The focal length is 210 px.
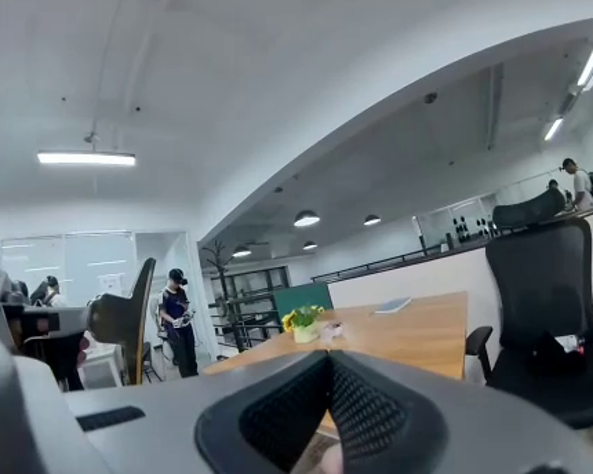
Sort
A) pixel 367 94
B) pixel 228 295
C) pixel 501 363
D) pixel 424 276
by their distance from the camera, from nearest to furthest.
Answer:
pixel 501 363 → pixel 424 276 → pixel 367 94 → pixel 228 295

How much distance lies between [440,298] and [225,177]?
9.738 feet

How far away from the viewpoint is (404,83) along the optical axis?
112.9cm

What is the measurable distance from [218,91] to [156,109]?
0.93m

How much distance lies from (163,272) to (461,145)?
7703mm

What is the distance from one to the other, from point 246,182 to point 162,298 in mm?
1690

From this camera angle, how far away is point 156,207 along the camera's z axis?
342.7 cm

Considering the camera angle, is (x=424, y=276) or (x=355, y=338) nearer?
(x=355, y=338)

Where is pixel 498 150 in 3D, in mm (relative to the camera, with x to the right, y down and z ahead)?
(4675, -2174, 3389)

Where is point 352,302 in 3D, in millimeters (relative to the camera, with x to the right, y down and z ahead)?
(397, 473, 1411)

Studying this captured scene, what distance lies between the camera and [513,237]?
2.243ft

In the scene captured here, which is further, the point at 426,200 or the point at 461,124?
the point at 426,200

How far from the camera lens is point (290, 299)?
1.87 meters

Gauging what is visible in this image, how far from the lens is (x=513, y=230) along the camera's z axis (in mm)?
721

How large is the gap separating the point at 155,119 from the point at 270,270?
13.043 ft

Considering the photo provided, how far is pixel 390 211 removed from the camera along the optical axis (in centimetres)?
499.5

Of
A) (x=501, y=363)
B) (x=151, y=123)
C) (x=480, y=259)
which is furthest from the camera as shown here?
(x=151, y=123)

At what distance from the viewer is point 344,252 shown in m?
5.66

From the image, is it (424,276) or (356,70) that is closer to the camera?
(424,276)

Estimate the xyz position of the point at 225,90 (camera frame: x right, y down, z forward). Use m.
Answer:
(-1.036, -2.042, 2.579)

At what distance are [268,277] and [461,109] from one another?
5588 millimetres

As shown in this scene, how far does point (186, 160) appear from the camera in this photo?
3735mm

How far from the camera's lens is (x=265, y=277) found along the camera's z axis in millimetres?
5344
